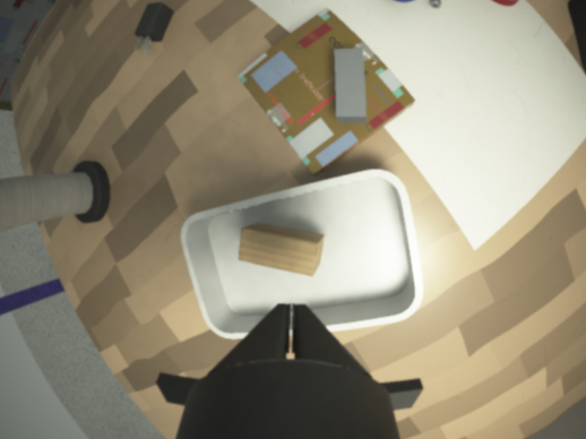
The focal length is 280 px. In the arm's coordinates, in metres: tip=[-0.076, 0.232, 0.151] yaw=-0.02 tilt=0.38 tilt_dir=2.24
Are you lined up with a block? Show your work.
Block: at (281, 248)
Spot straight below the gripper: (328, 251)
Error right in the image ≈ -0.035 m
Error up in the image ≈ 0.009 m
Image right, in the arm's axes = (cos(yaw), sin(yaw)) = (cos(-0.02), sin(-0.02)) = (1.000, -0.020)
Image up, in the arm's axes = (-sin(yaw), cos(yaw)) = (0.020, 1.000)
Move = error right · image right + error up · image up = -0.035 · (1.000, -0.020) + 0.009 · (0.020, 1.000) = (-0.035, 0.010) m
Goal = tip + move = (-0.076, 0.232) + (-0.035, 0.010) = (-0.111, 0.242) m
Distance to move = √((-0.035)² + 0.010²) = 0.036 m
Lined up (within 0.02 m)? 0.036 ≥ 0.02, so no
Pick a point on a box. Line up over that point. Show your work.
Box: at (310, 91)
Spot straight below the gripper: (328, 251)
Error right in the image ≈ -0.018 m
Error up in the image ≈ 0.146 m
Image right, in the arm's axes = (cos(yaw), sin(yaw)) = (cos(-0.02), sin(-0.02)) = (1.000, -0.020)
Image up, in the arm's axes = (-sin(yaw), cos(yaw)) = (0.020, 1.000)
Move = error right · image right + error up · image up = -0.018 · (1.000, -0.020) + 0.146 · (0.020, 1.000) = (-0.015, 0.146) m
Goal = tip + move = (-0.076, 0.232) + (-0.015, 0.146) = (-0.091, 0.378) m
Distance to move = √((-0.015)² + 0.146²) = 0.147 m
Lined up before moving (within 0.02 m)? 0.147 ≥ 0.02, so no
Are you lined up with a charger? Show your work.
Charger: at (153, 24)
Spot straight below the gripper: (328, 251)
Error right in the image ≈ -0.208 m
Error up in the image ≈ 0.260 m
Image right, in the arm's axes = (cos(yaw), sin(yaw)) = (cos(-0.02), sin(-0.02)) = (1.000, -0.020)
Image up, in the arm's axes = (-sin(yaw), cos(yaw)) = (0.020, 1.000)
Move = error right · image right + error up · image up = -0.208 · (1.000, -0.020) + 0.260 · (0.020, 1.000) = (-0.203, 0.264) m
Goal = tip + move = (-0.076, 0.232) + (-0.203, 0.264) = (-0.279, 0.496) m
Distance to move = √((-0.203)² + 0.264²) = 0.333 m
Lined up (within 0.02 m)? 0.333 ≥ 0.02, so no
